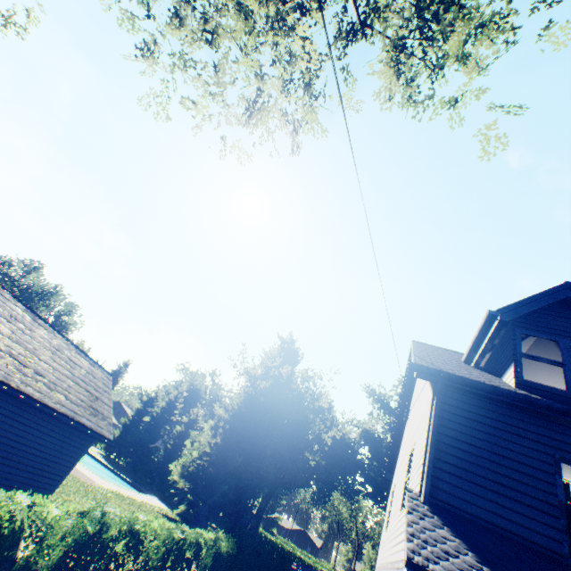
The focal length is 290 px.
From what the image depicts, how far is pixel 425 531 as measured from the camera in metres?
4.36

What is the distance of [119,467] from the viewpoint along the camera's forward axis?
41.5 m

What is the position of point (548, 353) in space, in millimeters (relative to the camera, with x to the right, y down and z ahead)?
(7643, 1985, 8305)

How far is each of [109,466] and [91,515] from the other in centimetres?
3456

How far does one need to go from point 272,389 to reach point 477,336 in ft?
89.4

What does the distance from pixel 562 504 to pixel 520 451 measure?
848 millimetres

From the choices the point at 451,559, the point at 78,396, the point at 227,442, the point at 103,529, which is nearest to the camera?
the point at 451,559

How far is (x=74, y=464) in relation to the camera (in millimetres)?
11672

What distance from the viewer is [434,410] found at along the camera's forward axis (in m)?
6.04

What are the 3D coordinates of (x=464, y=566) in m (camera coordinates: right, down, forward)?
(2.43, 3.82, 3.87)

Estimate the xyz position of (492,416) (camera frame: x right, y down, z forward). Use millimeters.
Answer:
(4291, 2704, 5906)

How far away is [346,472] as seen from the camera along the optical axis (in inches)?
1965

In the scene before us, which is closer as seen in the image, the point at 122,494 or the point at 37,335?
the point at 37,335

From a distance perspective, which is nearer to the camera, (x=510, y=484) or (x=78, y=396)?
(x=510, y=484)

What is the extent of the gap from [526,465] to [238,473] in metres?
32.8

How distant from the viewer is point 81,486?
65.3 ft

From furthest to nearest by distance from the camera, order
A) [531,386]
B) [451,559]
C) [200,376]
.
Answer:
[200,376]
[531,386]
[451,559]

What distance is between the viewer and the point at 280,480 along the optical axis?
2020 inches

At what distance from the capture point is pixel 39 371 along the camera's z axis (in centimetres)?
1041

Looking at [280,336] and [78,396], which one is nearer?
[78,396]

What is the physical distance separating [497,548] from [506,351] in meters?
4.52

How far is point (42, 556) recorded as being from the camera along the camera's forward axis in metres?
7.78

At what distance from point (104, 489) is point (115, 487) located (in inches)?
153
